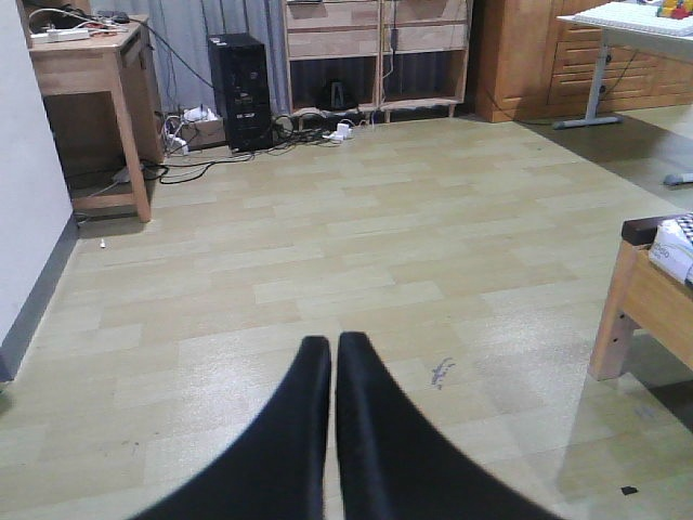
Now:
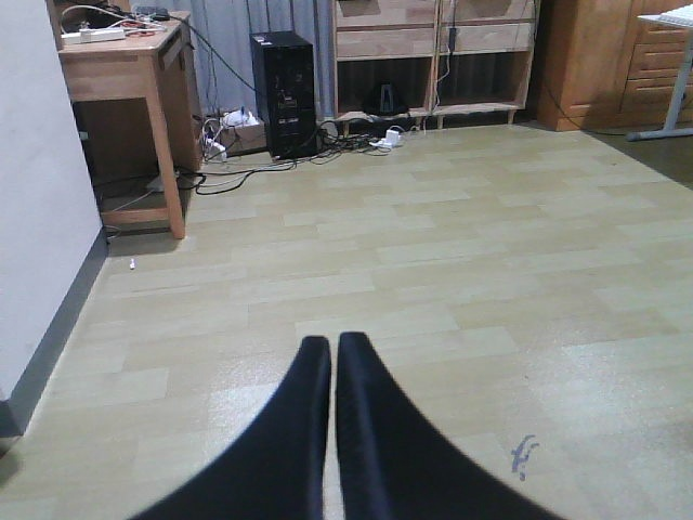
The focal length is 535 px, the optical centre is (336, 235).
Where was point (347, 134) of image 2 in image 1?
[301, 129]
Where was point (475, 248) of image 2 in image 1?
[413, 221]
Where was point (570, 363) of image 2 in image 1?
[485, 305]
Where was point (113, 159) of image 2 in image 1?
[78, 154]
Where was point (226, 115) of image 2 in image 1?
[186, 112]
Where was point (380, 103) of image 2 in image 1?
[331, 99]
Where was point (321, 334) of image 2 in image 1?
[276, 292]
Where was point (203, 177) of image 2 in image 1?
[165, 168]
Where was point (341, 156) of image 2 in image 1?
[296, 148]
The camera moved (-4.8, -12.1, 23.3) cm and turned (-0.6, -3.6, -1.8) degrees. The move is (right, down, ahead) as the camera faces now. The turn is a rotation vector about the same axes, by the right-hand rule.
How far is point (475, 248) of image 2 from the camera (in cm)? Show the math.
In image 1: (413, 221)
Lens distortion: small
Corrected for the turn = (413, 221) rotated by (0.6, 3.6, 1.8) degrees = (448, 218)
Shift in y = 218 - 248 = -30 px
Pixels from centre = 218 - 235 = -17 px
Depth = (focal length · move down - pixels from centre · move ahead) / shift = (535 · (-12.1) - (-17) · 23.3) / (-30) = (-6473.5 - (-396.1)) / (-30) = -6077.4 / (-30) = 202.6 cm
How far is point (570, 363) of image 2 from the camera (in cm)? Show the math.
In image 1: (485, 305)
Lens distortion: small
Corrected for the turn = (485, 305) rotated by (0.6, 3.6, 1.8) degrees = (519, 306)
Shift in y = 306 - 363 = -57 px
Pixels from centre = 306 - 235 = 71 px
Depth = (focal length · move down - pixels from centre · move ahead) / shift = (535 · (-12.1) - 71 · 23.3) / (-57) = (-6473.5 - 1654.3) / (-57) = -8127.8 / (-57) = 142.6 cm
